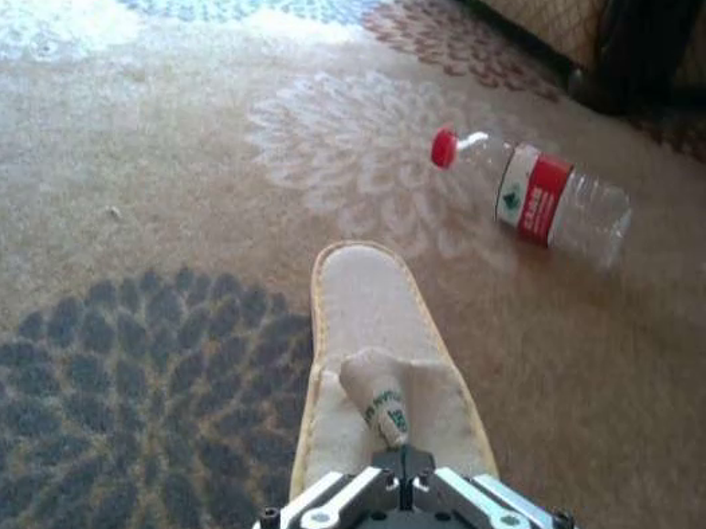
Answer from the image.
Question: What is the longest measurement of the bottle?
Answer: Approximately 198 millimeters.

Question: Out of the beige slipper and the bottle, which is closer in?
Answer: The beige slipper.

